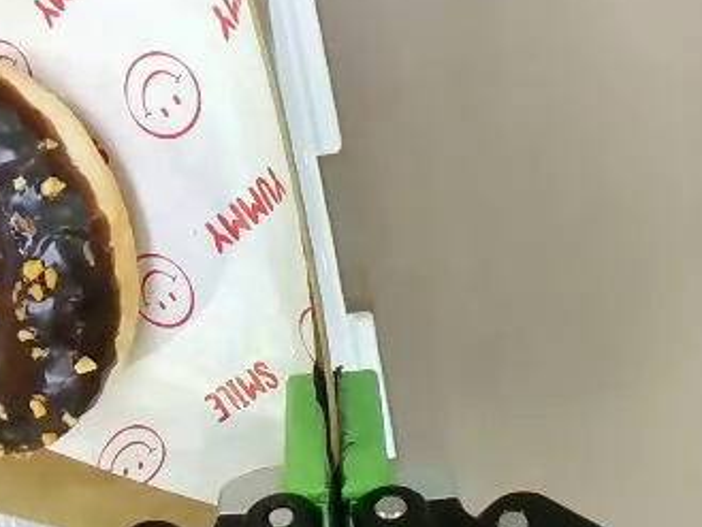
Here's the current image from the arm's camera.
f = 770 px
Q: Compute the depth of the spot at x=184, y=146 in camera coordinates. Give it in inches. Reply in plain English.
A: The spot at x=184, y=146 appears at a camera distance of 6 inches.
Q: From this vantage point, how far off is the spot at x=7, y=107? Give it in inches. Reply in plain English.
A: In this image, the depth of the spot at x=7, y=107 is roughly 5 inches.
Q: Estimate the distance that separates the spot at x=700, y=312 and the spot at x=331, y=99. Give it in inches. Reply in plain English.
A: As the crow flies, the spot at x=700, y=312 to the spot at x=331, y=99 is 11 inches.
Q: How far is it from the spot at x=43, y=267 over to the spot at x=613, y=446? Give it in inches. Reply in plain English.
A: The straight-line distance between the spot at x=43, y=267 and the spot at x=613, y=446 is 18 inches.
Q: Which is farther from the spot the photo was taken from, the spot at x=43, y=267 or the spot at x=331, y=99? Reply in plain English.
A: Given the spot at x=43, y=267 and the spot at x=331, y=99, the farther one from the lens is the spot at x=331, y=99.
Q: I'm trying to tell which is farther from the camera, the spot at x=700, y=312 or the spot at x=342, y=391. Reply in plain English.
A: Between the spot at x=700, y=312 and the spot at x=342, y=391, the greater distance from the camera belongs to the spot at x=700, y=312.
